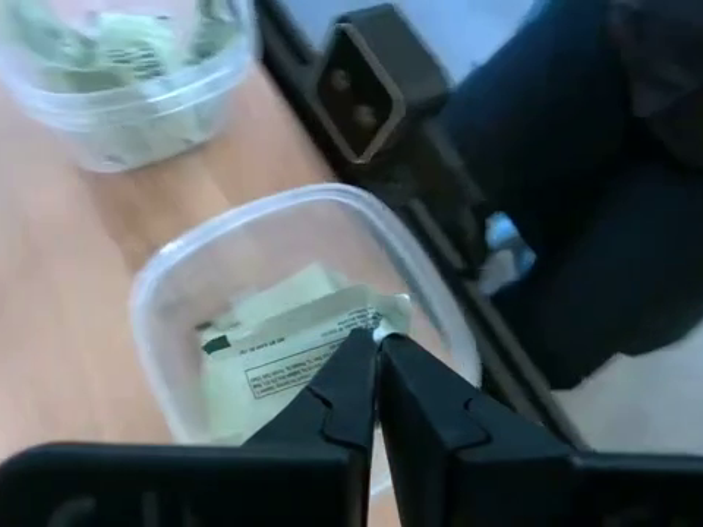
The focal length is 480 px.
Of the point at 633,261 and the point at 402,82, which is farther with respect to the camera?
the point at 633,261

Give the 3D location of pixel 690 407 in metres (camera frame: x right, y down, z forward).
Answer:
(0.802, 0.343, 1.175)

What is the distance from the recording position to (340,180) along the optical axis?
216 millimetres

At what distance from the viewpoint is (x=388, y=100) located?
6.87 inches

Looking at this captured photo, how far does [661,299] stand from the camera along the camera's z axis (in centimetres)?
58.7

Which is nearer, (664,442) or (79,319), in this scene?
(79,319)

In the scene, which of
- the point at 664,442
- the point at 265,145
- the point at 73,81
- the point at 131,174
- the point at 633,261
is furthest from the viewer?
the point at 664,442

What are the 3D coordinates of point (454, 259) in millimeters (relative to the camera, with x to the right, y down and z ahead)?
(45, -2, 214)

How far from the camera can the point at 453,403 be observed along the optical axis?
0.071 meters

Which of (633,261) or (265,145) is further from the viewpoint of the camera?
(633,261)

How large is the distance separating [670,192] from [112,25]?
1.897ft

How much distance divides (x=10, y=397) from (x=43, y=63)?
0.110 meters

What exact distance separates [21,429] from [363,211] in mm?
134

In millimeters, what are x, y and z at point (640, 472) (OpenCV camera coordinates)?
(21, 15, 35)

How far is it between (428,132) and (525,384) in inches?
4.40

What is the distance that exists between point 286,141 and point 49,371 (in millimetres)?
132

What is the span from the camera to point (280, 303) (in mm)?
163

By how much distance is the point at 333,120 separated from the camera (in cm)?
20.3

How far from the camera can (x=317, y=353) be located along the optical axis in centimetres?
12.7

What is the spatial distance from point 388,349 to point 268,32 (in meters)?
0.189

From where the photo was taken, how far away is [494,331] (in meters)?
0.207

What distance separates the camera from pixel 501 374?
20.2 centimetres

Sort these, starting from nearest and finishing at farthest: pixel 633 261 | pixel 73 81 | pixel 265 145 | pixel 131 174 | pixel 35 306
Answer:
1. pixel 73 81
2. pixel 35 306
3. pixel 131 174
4. pixel 265 145
5. pixel 633 261
